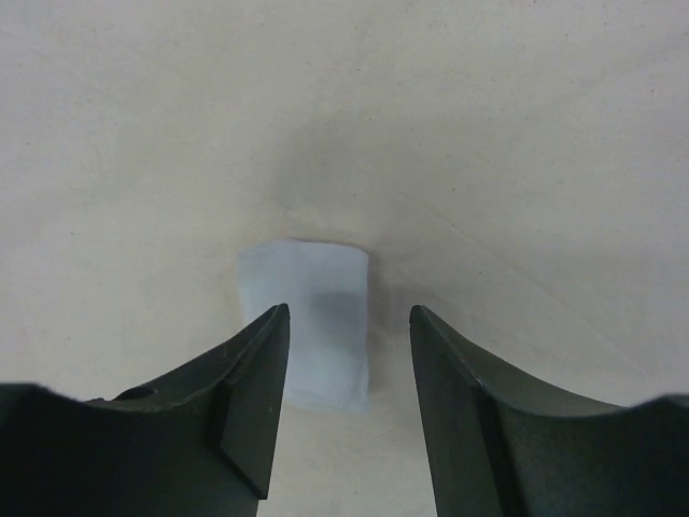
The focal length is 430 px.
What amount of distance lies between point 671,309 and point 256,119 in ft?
0.549

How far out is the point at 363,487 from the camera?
20.4cm

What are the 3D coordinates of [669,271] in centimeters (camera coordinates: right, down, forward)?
(11.3, 0.2, 15.0)

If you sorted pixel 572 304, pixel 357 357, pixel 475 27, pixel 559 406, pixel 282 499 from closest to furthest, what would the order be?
1. pixel 559 406
2. pixel 475 27
3. pixel 572 304
4. pixel 357 357
5. pixel 282 499

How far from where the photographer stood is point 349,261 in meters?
0.162

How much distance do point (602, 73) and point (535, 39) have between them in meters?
0.024

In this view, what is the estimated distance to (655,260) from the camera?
0.149 m

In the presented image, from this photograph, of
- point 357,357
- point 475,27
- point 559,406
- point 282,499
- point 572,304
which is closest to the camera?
point 559,406

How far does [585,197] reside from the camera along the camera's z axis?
146 millimetres

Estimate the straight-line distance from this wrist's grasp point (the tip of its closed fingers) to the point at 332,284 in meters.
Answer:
0.020

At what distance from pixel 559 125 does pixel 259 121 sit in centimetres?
10.4

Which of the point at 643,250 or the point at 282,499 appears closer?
the point at 643,250

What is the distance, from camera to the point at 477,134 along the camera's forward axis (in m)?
0.145

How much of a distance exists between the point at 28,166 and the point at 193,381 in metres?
0.153

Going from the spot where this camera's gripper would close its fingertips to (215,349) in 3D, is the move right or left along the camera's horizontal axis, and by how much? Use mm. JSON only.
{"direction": "left", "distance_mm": 31}

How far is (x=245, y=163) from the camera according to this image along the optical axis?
15.9 cm

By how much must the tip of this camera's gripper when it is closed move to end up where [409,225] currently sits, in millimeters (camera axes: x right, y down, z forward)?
(22, -33, 9)

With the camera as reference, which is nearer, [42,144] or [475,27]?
[475,27]

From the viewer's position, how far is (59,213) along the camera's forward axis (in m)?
0.178

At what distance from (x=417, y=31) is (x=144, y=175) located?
115mm

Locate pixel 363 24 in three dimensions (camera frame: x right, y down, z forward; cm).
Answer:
(0.3, -8.0, 13.9)

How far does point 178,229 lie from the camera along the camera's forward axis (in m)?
0.172

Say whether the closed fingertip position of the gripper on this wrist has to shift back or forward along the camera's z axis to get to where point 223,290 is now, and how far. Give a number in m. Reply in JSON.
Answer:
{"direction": "forward", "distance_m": 0.028}

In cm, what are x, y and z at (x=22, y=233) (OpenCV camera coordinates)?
(-14.6, -1.4, 18.4)

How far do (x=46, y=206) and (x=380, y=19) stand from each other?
0.509 feet

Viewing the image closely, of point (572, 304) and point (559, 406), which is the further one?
point (572, 304)

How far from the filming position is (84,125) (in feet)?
0.540
